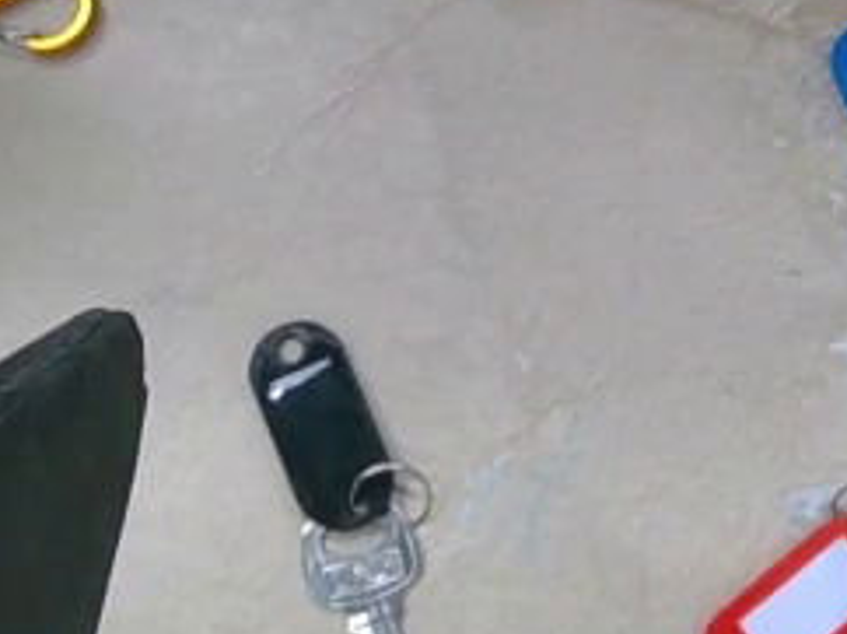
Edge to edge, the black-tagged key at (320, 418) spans 2.1cm.
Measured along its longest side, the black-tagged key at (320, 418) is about 4.8cm.
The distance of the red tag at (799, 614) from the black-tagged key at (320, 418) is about 11.1cm.
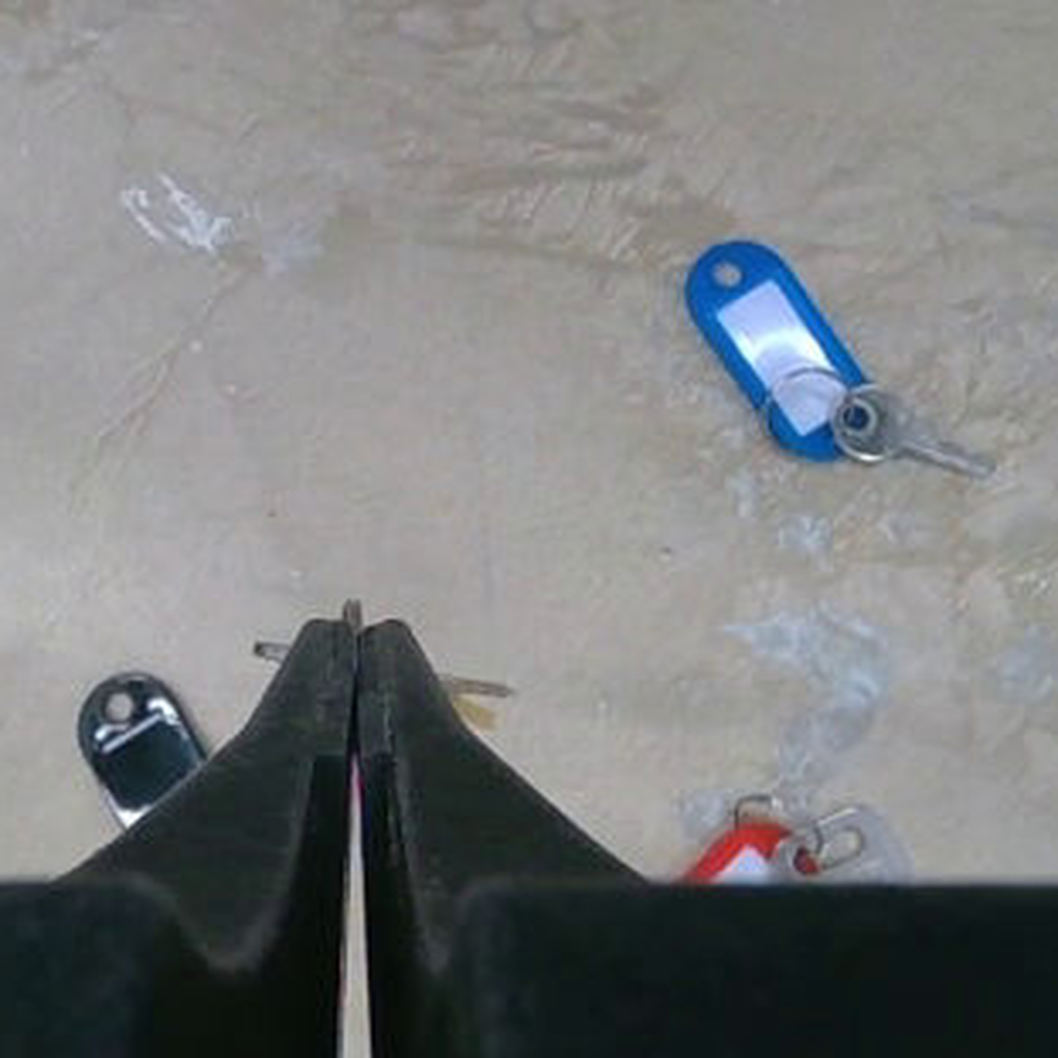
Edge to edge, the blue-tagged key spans 2.2cm.
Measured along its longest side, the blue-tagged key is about 4.3cm.
